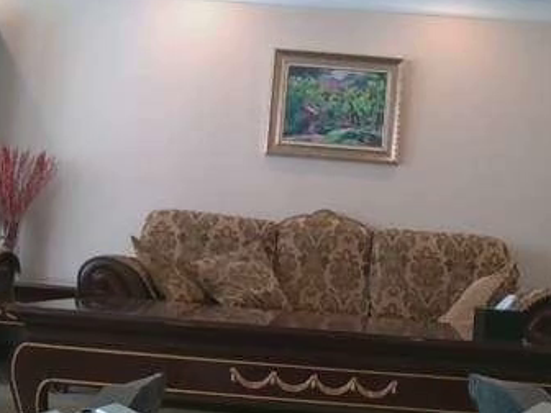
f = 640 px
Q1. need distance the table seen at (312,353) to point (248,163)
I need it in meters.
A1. 2.32 metres

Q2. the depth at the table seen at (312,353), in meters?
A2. 1.74 metres

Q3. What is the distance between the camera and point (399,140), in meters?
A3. 3.93 metres

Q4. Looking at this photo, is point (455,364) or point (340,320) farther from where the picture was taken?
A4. point (340,320)

